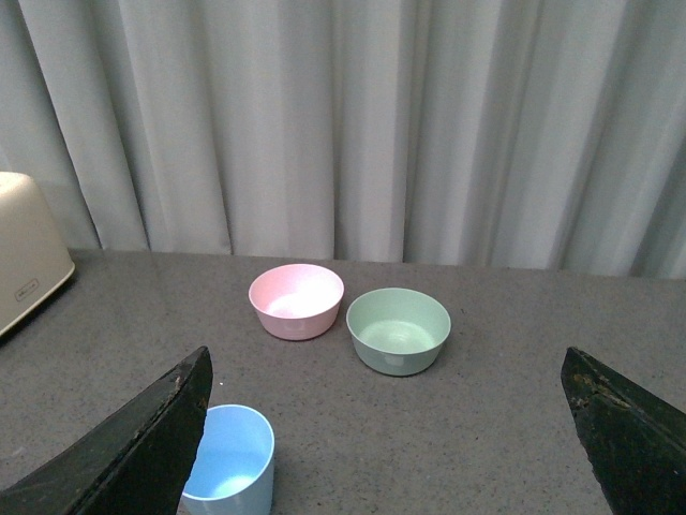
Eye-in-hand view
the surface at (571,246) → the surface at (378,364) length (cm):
43
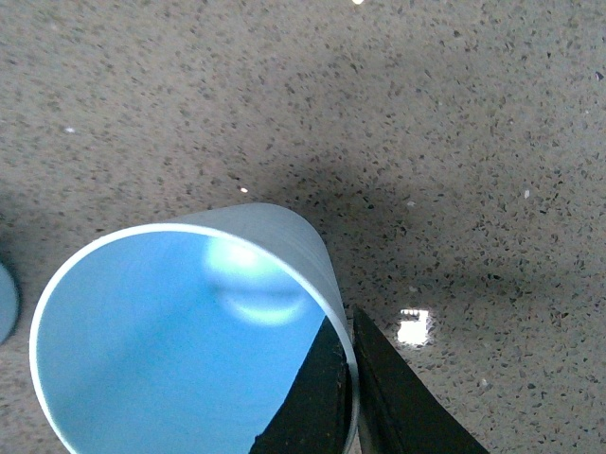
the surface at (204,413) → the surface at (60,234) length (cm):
13
